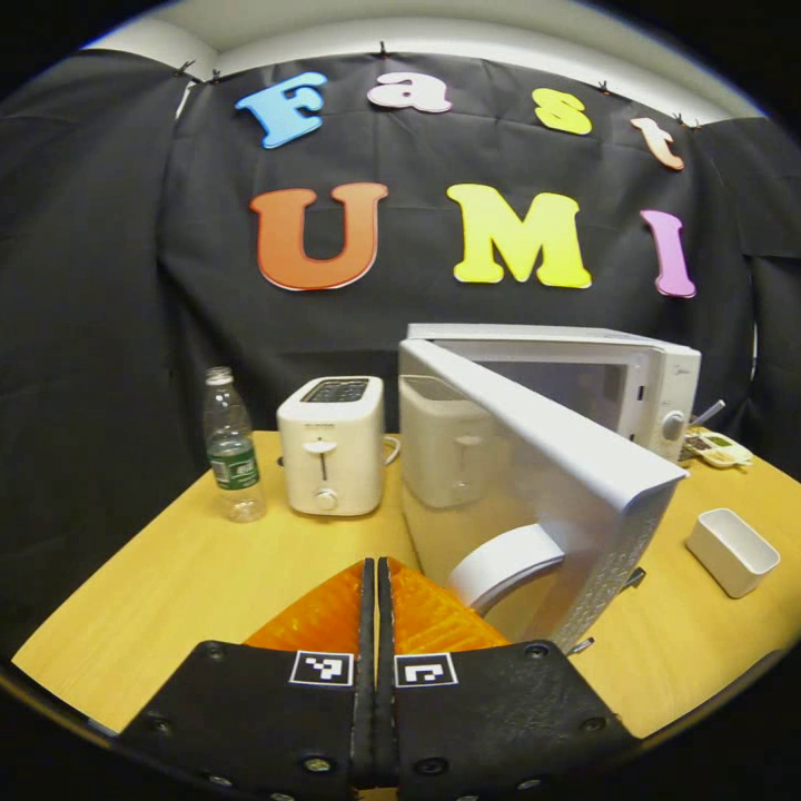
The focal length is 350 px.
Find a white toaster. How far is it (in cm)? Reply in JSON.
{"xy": [333, 409], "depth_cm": 41.6}
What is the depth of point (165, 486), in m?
0.708
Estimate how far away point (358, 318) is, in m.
0.740
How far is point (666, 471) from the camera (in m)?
0.089
